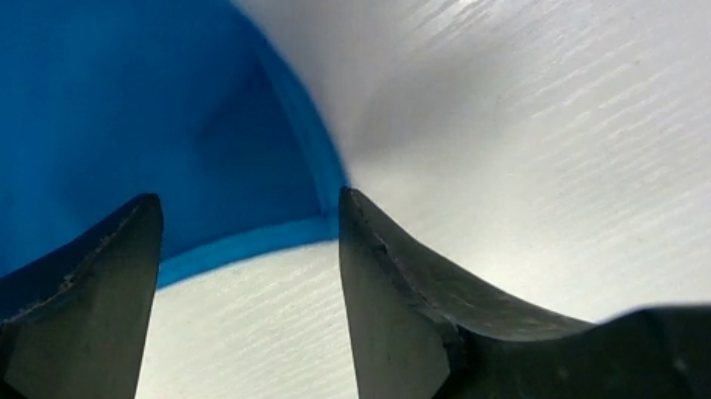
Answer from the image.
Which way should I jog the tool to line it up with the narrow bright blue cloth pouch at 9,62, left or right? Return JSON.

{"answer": "left"}

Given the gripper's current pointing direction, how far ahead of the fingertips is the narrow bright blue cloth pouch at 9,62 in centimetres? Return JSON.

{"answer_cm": 3.2}

